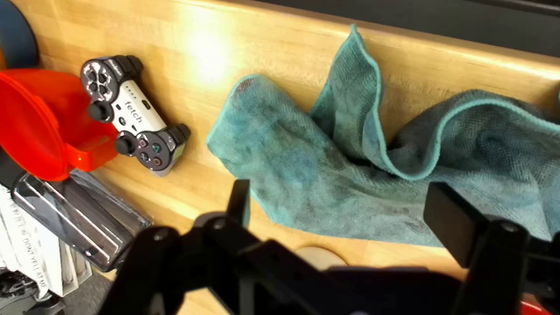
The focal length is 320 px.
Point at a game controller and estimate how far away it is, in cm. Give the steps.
Pixel: (131, 113)
Edges: (94, 59), (171, 168)
Apparent size = √((171 − 94)² + (168 − 59)²) = 133 px
True size ≈ 13.5 cm
Depth = focal length × true size ÷ apparent size = 320 × 13.5 ÷ 133 = 32.5 cm
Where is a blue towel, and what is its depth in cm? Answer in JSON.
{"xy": [333, 188], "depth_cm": 28.4}
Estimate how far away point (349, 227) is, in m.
0.30
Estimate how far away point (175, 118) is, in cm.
37.3
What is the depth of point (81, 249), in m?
0.45
